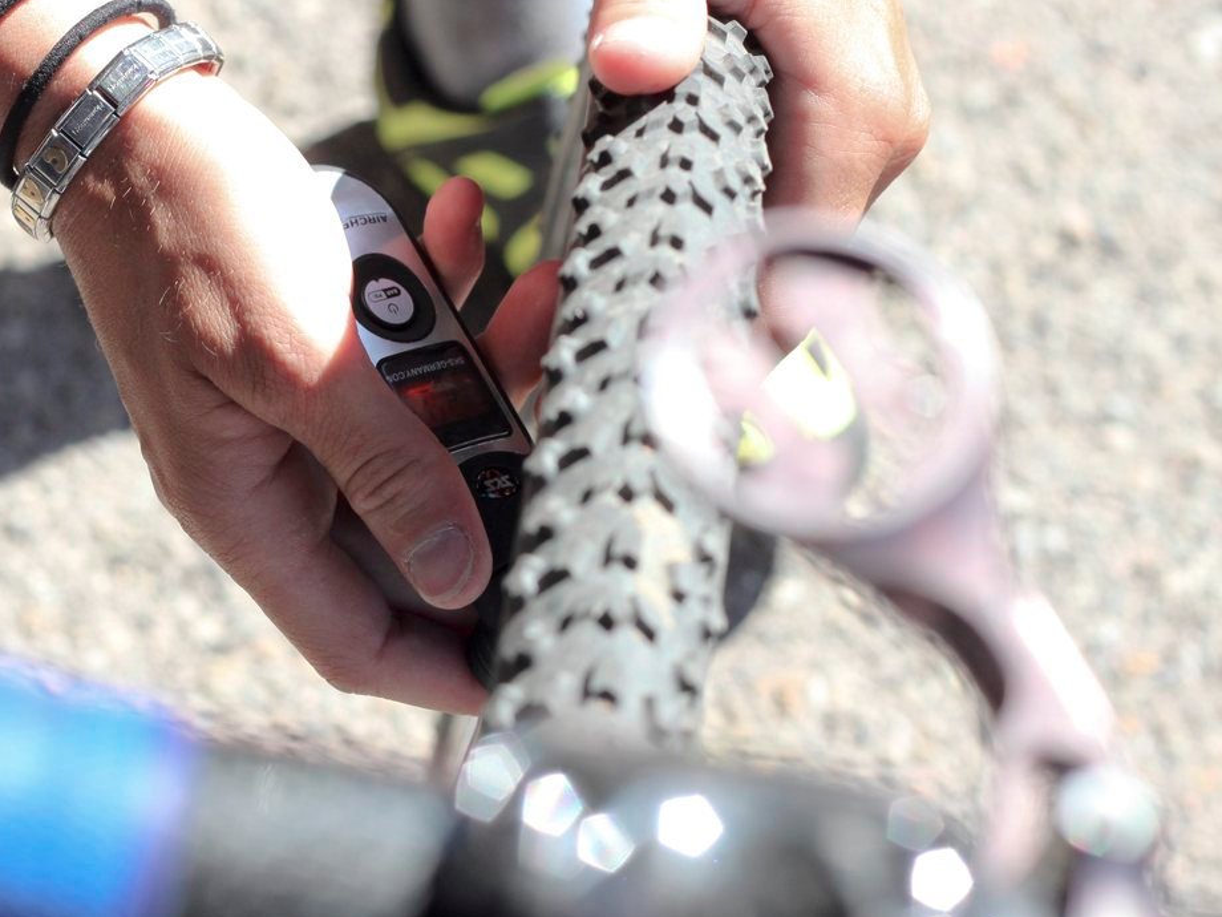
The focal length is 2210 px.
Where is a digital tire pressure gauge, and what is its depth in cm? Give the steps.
Position in the image: (432, 366)
Opposite edges: (334, 168), (497, 623)
Apparent size = √((497 − 334)² + (623 − 168)²) = 483 px
Actual size ≈ 10.9 cm
Distance = focal length × actual size / apparent size = 2210 × 10.9 / 483 = 49.9 cm
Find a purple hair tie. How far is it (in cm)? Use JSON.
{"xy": [3, 0], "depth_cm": 48.8}
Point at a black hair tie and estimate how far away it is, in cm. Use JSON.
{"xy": [5, 5], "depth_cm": 48.8}
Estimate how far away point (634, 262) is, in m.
0.390
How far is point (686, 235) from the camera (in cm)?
39.1
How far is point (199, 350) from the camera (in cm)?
47.1
